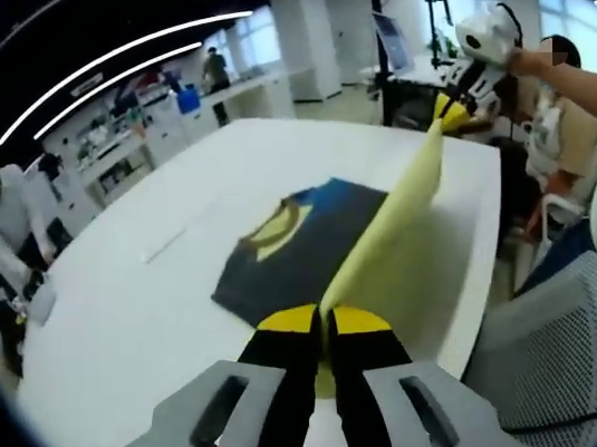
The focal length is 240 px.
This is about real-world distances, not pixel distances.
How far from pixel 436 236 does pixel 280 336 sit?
1.065 feet

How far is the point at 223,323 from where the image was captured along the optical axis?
1.022 feet

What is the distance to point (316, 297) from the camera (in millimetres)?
309

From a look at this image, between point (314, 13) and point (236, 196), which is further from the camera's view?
point (314, 13)

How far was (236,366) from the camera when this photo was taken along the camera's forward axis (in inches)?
2.61

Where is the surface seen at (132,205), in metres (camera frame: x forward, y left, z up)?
(0.724, 0.625, 0.053)

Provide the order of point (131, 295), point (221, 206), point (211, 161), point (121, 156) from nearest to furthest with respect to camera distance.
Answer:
1. point (131, 295)
2. point (221, 206)
3. point (211, 161)
4. point (121, 156)

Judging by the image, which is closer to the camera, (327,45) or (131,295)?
(131,295)

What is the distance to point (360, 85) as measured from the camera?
4.023 m

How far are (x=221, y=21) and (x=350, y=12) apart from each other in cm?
318.4

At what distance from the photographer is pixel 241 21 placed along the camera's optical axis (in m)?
3.767

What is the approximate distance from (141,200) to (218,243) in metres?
0.526

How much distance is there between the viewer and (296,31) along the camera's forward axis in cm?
317.6

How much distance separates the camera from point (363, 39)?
3316 mm

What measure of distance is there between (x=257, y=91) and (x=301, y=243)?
324.2cm

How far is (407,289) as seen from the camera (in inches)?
10.99

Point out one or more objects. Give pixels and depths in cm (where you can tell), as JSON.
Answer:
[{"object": "yellow sheet", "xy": [402, 212]}, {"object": "grey mesh chair", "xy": [558, 334]}, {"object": "white table", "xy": [123, 312]}, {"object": "dark grey garment", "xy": [290, 251], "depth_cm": 38.0}]

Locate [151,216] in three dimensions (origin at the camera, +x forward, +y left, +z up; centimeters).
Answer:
(61.2, 44.4, 1.2)
